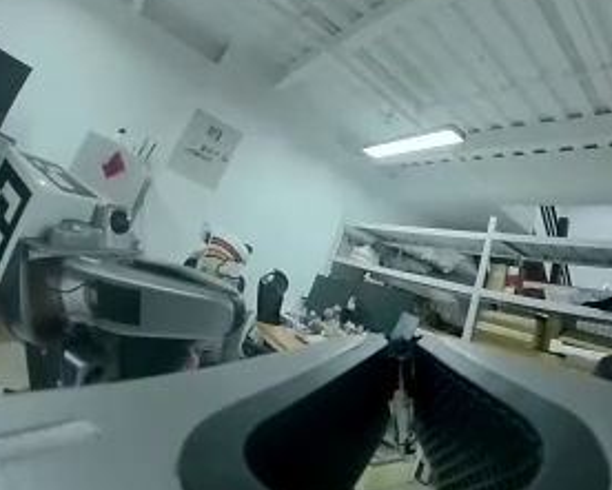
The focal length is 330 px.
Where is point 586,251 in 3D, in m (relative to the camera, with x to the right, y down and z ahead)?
(1.752, 0.119, 1.671)

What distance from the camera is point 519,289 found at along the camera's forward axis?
196.6cm

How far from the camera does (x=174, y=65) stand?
109.73 inches

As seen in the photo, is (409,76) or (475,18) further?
(409,76)

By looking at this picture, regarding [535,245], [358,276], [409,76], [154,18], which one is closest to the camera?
[535,245]

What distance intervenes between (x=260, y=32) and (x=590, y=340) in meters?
3.333

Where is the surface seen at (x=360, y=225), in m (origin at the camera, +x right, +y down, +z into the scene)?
(0.568, -0.205, 3.555)

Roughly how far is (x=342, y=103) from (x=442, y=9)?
5.390ft

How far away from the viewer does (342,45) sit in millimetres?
2032

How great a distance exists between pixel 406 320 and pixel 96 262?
201.9 centimetres

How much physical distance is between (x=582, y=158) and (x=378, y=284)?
208.5cm

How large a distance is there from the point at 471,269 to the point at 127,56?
466.9 cm

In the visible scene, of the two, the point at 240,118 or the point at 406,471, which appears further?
the point at 240,118

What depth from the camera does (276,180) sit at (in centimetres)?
328.2

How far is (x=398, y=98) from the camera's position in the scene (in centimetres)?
268.1

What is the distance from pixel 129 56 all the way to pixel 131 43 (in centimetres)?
12.9

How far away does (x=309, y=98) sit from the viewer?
10.893 ft

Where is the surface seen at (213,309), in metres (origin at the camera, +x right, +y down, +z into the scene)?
(-0.052, 0.036, 0.196)

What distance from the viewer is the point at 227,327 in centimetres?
19.8

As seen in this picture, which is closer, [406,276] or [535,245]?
[535,245]

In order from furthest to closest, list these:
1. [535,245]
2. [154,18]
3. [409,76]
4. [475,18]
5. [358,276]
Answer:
[358,276], [154,18], [409,76], [535,245], [475,18]

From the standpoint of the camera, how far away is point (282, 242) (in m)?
3.394

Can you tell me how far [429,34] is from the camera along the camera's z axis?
180.3cm
